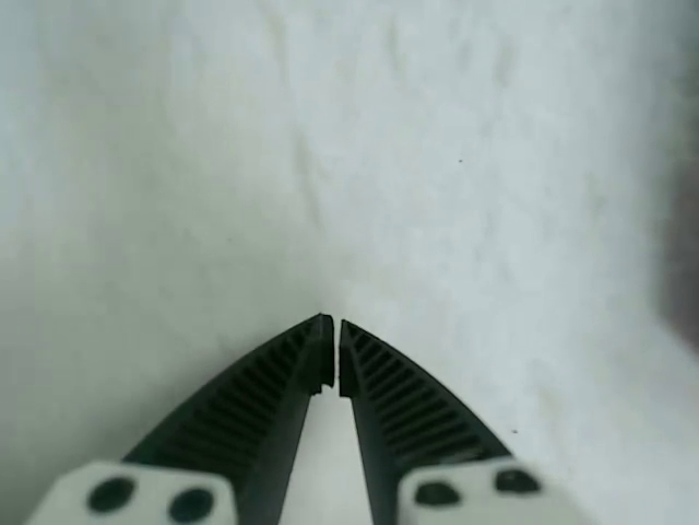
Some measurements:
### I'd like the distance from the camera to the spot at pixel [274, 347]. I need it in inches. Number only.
4.4

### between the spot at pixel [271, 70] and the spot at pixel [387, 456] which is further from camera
spot at pixel [271, 70]

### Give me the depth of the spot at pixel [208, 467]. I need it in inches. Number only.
3.2

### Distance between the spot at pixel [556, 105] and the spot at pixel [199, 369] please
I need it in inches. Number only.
5.0

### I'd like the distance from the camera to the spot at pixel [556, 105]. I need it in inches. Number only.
5.7

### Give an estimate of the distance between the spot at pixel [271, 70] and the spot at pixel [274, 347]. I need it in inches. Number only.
3.1

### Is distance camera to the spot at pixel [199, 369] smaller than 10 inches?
Yes

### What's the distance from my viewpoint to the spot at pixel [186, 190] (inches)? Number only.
5.4

